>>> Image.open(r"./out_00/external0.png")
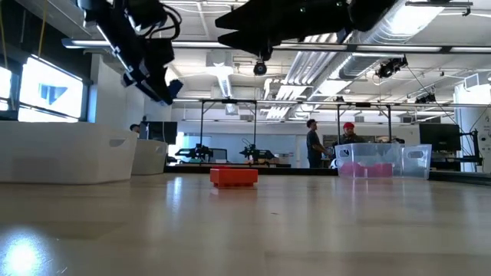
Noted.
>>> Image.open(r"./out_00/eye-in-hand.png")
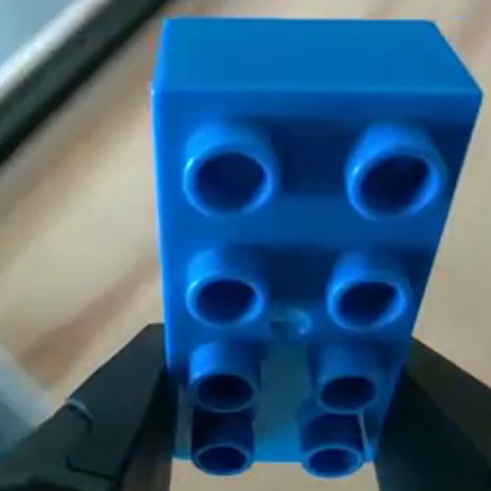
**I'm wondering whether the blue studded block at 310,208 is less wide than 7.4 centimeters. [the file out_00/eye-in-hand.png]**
yes

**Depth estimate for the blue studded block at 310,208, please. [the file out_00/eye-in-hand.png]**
The camera is 7.0 centimeters from the blue studded block at 310,208.

